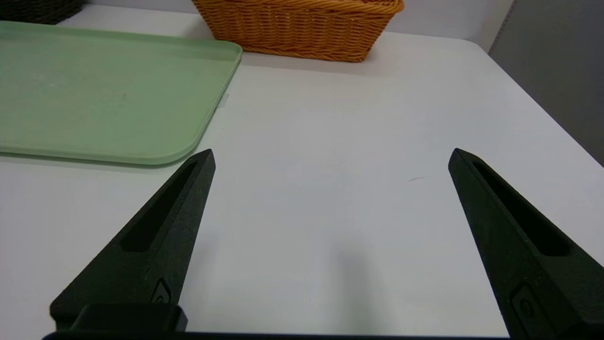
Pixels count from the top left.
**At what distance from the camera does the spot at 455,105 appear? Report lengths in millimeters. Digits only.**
377

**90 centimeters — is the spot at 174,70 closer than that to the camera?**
Yes

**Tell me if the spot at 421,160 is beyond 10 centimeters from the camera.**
Yes

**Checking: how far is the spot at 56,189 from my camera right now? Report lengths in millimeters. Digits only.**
232

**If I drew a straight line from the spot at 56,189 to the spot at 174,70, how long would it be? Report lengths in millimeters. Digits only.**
204

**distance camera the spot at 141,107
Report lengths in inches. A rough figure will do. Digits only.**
12

